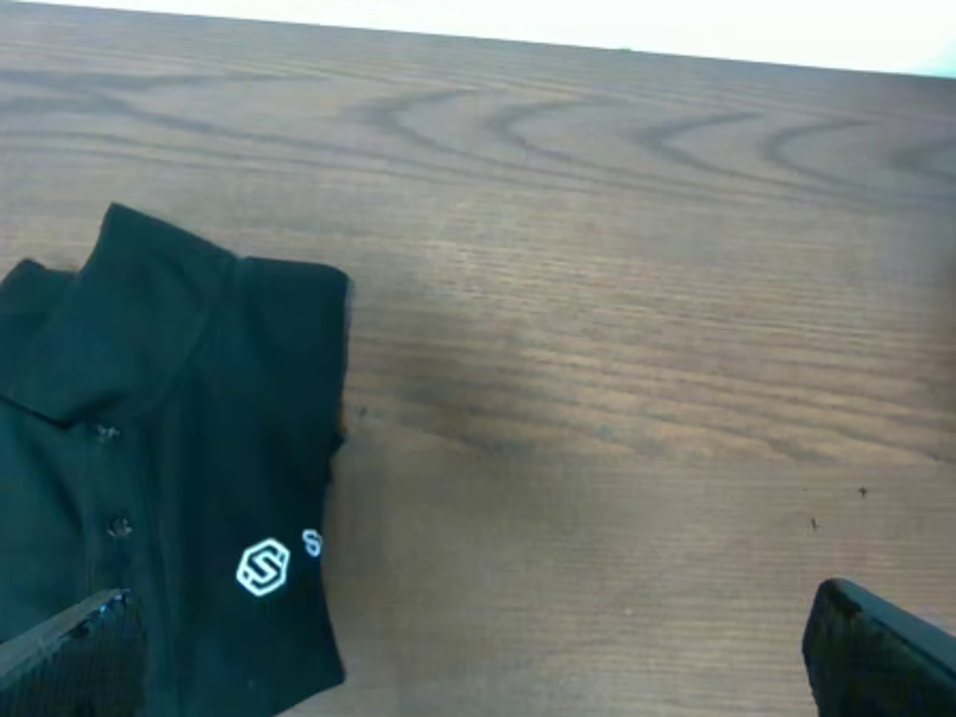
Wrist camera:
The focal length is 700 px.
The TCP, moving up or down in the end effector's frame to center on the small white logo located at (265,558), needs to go 12.8 centimetres down.
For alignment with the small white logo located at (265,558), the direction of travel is left.
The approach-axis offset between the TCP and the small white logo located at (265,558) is 16.0 centimetres.
